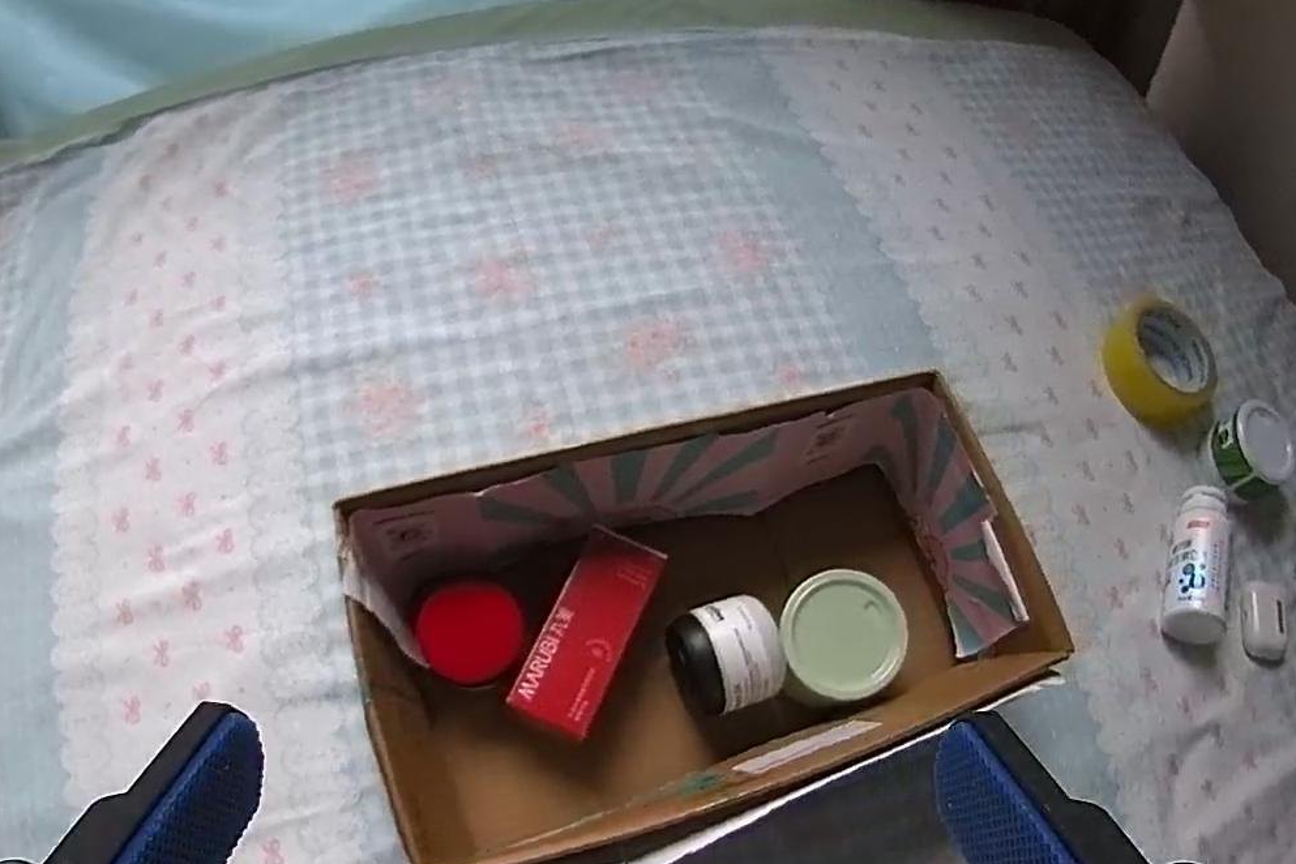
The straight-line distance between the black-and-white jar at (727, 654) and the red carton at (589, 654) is 6.6 cm.
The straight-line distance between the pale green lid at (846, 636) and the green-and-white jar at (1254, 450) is 37.3 cm.
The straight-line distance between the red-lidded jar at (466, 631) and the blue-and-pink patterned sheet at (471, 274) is 25.5 cm.
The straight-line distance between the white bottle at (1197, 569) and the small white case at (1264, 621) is 9.5 cm.
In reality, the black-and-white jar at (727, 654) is 5.2 cm wide.
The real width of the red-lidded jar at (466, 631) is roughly 5.5 cm.
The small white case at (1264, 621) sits 42.5 cm from the camera.
